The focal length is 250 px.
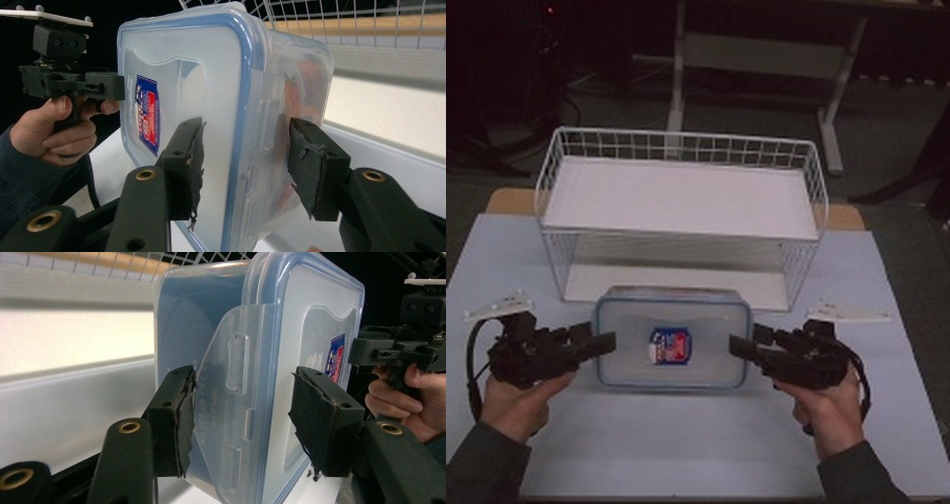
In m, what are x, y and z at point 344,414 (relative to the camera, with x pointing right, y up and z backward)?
(0.034, -0.010, -0.069)

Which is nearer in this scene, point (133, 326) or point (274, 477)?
point (274, 477)

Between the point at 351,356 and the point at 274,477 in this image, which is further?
the point at 351,356

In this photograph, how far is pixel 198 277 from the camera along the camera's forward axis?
110mm

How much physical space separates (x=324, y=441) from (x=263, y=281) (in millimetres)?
57

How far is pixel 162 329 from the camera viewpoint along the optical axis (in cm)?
13.8

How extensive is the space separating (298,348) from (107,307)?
0.914 feet

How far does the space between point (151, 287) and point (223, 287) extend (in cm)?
35.5

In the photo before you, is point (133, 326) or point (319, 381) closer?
point (319, 381)

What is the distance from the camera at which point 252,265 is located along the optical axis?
0.292ft

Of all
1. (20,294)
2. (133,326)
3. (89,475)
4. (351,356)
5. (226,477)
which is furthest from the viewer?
(133,326)

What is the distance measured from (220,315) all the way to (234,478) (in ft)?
0.230

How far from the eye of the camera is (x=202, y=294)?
10.9cm

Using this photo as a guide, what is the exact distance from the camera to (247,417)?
0.095 meters

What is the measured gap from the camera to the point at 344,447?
2.83 inches

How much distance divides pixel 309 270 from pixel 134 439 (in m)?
0.103

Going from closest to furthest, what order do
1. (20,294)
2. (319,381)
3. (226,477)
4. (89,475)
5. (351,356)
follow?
(89,475) < (319,381) < (226,477) < (351,356) < (20,294)

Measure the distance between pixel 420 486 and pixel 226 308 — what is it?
82 mm

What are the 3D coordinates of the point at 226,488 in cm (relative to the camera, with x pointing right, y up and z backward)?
(0.2, -5.1, -11.1)

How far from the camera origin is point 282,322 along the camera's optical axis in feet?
0.310

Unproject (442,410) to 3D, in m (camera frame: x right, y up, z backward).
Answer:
(0.229, -0.034, -0.255)

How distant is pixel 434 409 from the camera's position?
0.259 meters

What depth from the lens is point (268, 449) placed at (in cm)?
10.0
